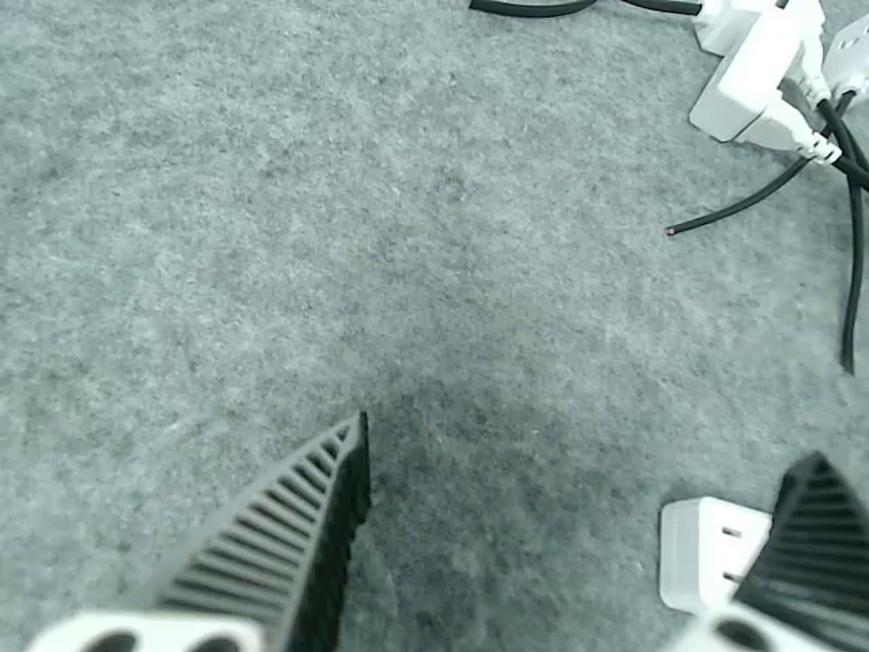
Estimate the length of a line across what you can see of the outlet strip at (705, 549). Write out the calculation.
Real size ≈ 3.2 cm
Opposite edges: (688, 611), (720, 499)
Size in the image = √((720 - 688)² + (611 - 499)²) = 116 px
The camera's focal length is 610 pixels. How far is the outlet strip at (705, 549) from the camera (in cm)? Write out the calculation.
Depth = focal length · real size / size in the image = 610 · 3.2 / 116 = 16.8 cm
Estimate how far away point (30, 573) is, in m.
0.14
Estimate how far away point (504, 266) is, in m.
0.21
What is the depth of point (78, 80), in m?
0.19
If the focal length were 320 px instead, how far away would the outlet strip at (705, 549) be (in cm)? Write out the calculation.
Depth = focal length · real size / size in the image = 320 · 3.2 / 116 = 8.8 cm
